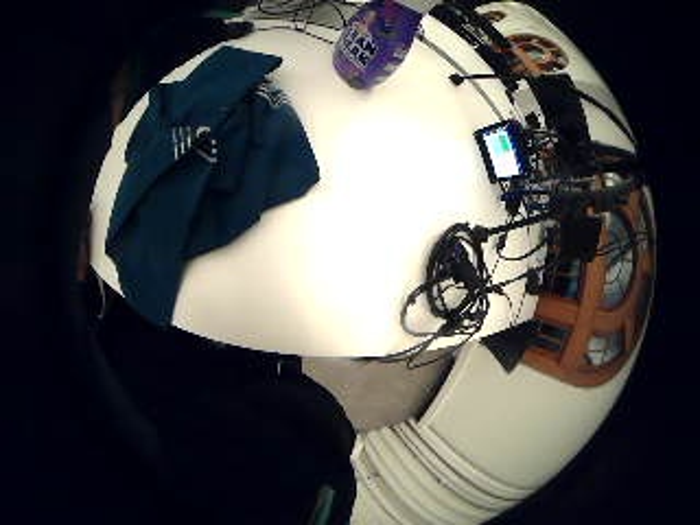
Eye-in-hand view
From the camera, how far is the spot at 226,152 (cm)? Answer in JSON. -> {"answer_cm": 11.2}
How far into the scene is the spot at 436,167, counting from the camera (cm)? Answer in JSON. -> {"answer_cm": 22.9}
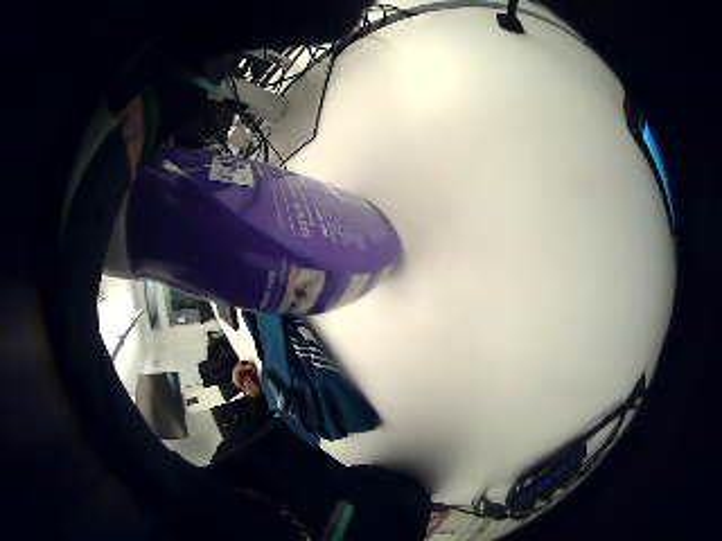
From the camera, how far is the spot at 427,368 (cm)? Answer in JSON. -> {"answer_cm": 11.4}
How far into the scene is the spot at 332,152, counting from the camera (cm)? Answer in JSON. -> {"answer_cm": 17.0}
